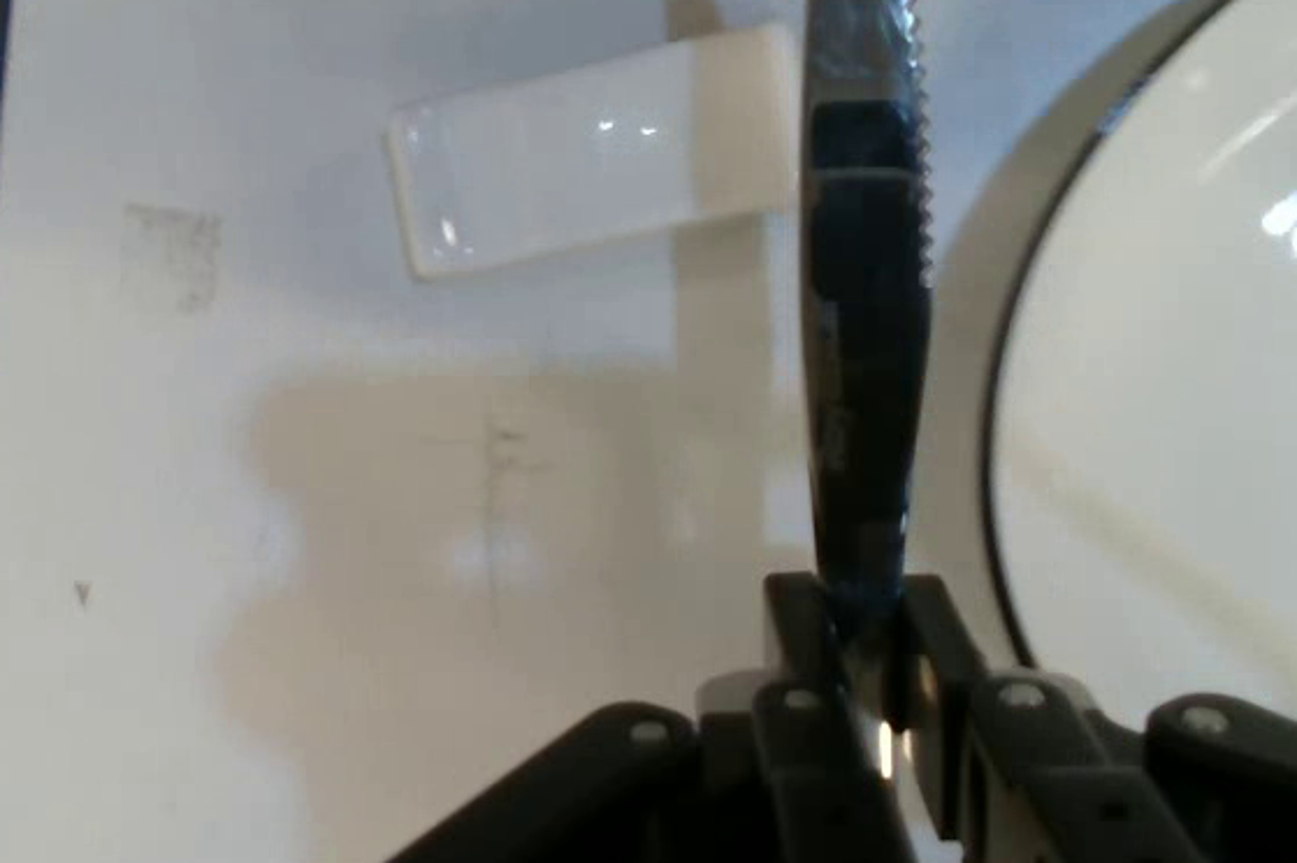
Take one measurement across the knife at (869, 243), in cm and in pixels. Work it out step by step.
Physical size: about 1.4 cm
Edge pixels: (801, 243), (926, 243)
Apparent size = 926 - 801 = 125 px
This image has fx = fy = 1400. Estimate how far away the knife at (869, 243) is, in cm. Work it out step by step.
Distance from the camera = focal length * physical size / apparent size = 1400 * 1.4 / 125 = 15.7 cm
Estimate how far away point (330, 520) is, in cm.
27.5
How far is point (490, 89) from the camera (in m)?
0.25
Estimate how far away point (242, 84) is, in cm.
27.0
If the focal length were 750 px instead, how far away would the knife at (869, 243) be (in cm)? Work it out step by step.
Distance from the camera = focal length * physical size / apparent size = 750 * 1.4 / 125 = 8.4 cm
